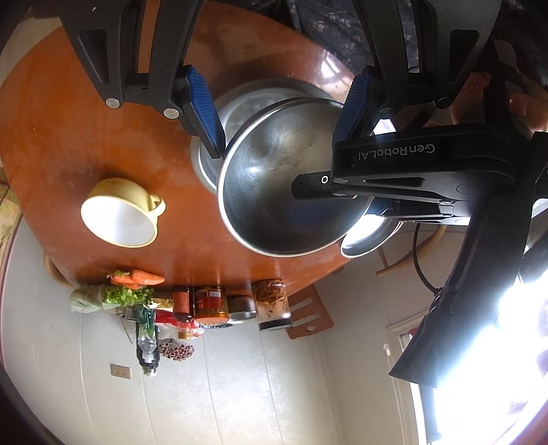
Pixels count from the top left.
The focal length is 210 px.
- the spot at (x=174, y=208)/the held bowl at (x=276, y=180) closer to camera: the held bowl at (x=276, y=180)
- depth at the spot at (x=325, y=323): 114 centimetres
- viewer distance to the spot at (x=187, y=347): 88 centimetres
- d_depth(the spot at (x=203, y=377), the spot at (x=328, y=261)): 35 centimetres
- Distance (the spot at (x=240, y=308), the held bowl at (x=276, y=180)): 57 centimetres
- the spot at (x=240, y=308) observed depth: 61 centimetres
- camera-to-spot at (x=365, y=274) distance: 123 centimetres
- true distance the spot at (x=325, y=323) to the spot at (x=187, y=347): 81 centimetres
